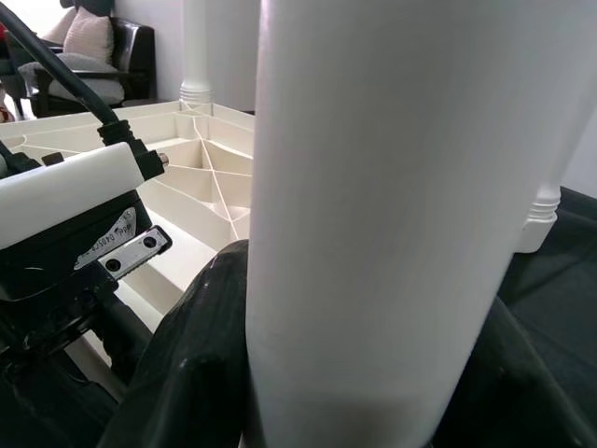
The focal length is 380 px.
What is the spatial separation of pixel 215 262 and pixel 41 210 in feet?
0.218

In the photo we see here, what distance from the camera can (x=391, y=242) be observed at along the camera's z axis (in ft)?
0.191

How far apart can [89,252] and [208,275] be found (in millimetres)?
72

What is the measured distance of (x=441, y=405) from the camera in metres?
0.060

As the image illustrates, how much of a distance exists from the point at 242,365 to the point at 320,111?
0.132ft

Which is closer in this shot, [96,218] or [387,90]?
[387,90]

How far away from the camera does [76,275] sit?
0.435ft

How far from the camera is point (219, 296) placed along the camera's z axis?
6.2 centimetres

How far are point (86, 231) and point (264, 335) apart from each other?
8.5 centimetres

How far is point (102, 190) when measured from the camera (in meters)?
0.114

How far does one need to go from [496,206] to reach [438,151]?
0.015 meters

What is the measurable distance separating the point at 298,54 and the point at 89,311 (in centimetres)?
13.7

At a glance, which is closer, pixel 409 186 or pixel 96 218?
pixel 409 186

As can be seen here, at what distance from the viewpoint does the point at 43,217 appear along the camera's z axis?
0.344 feet

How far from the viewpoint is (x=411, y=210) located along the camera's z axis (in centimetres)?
5.7

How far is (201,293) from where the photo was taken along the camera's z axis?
0.063 m

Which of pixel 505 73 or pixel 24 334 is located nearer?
pixel 505 73

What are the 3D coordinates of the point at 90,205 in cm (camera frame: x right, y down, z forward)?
(-6.3, -0.4, 11.3)

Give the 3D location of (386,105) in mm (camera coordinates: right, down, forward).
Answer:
(12, -16, 52)

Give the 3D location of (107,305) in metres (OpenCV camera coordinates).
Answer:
(-0.080, 0.036, 0.158)

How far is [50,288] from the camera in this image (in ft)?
0.411
